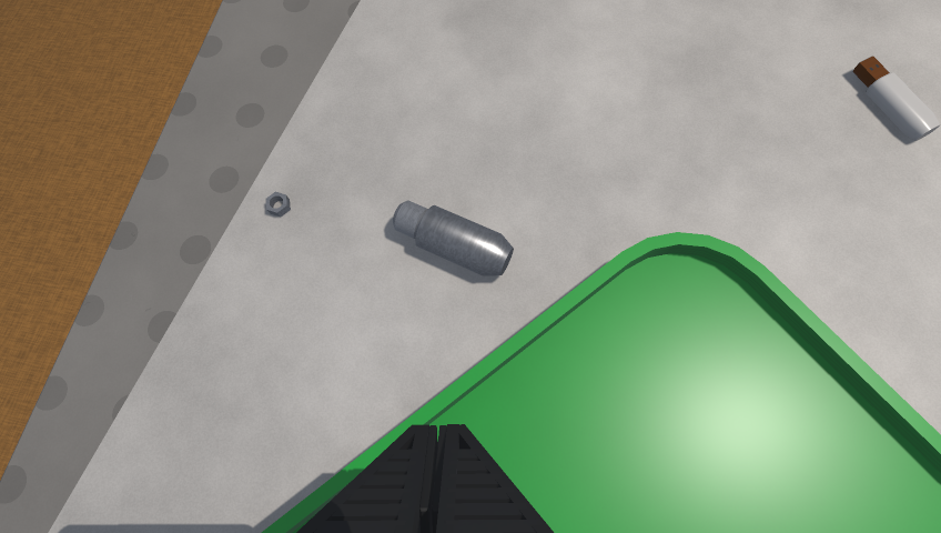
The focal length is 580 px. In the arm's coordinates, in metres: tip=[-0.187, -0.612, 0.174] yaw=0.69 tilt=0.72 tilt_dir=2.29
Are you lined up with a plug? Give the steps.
Plug: at (454, 238)
Going straight down, the gripper lands at: (462, 458)
Offset right in the image ≈ -0.001 m
Offset up in the image ≈ 0.087 m
Image right, in the arm's axes = (cos(yaw), sin(yaw)) = (cos(0.69), sin(0.69)) = (0.771, 0.637)
Image up, in the arm's axes = (-sin(yaw), cos(yaw)) = (-0.637, 0.771)
Move = offset right × image right + offset up × image up = -0.001 × (0.771, 0.637) + 0.087 × (-0.637, 0.771) = (-0.056, 0.066) m
New position = tip + move = (-0.187, -0.612) + (-0.056, 0.066) = (-0.243, -0.546) m
Length of the move = √((-0.056)² + 0.066²) = 0.087 m
Lined up (within 0.02 m)? 0.087 ≥ 0.02, so no
